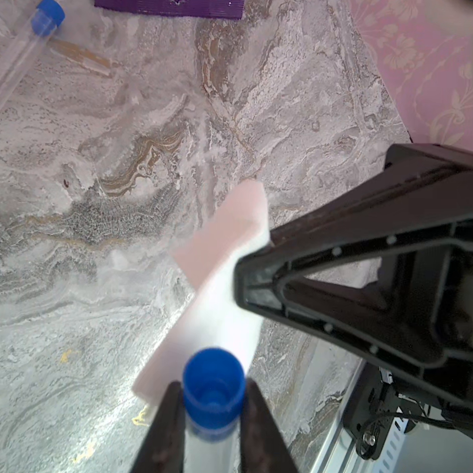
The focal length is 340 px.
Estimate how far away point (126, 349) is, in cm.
24.4
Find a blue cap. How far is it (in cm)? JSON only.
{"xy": [212, 371], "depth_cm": 8.7}
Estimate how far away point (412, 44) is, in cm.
47.0
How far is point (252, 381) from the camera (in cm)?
9.2
